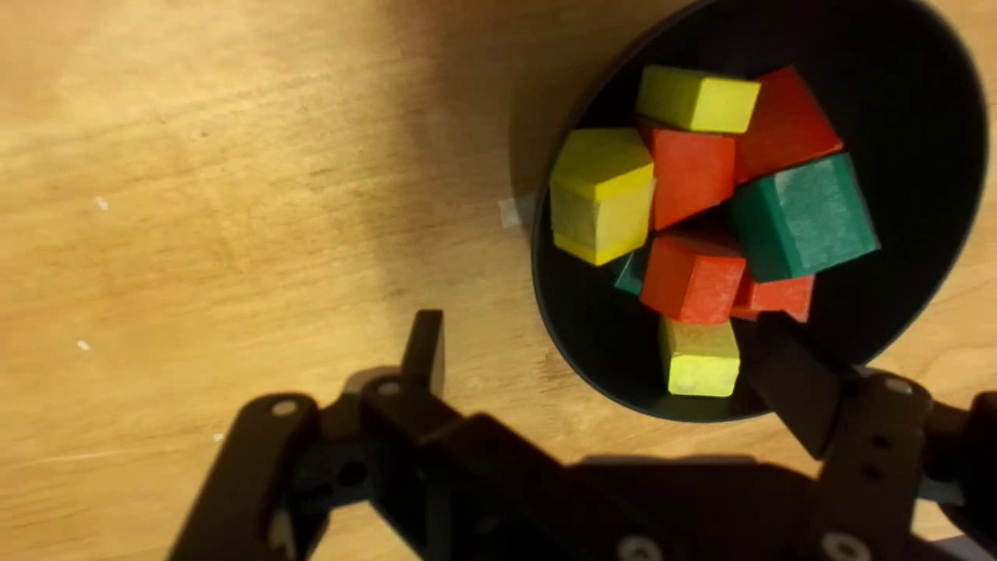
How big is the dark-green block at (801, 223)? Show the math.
Actual size ≈ 4.1 cm
Endpoints: (784, 170), (818, 272)
Apparent size = √((818 - 784)² + (272 - 170)²) = 108 px
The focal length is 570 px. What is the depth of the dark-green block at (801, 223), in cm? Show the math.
Distance = focal length × actual size / apparent size = 570 × 4.1 / 108 = 21.6 cm
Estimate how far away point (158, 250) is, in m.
0.254
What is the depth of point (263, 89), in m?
0.230
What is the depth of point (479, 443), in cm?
9.0
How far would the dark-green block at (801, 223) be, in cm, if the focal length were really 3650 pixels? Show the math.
Distance = focal length × actual size / apparent size = 3650 × 4.1 / 108 = 138.6 cm
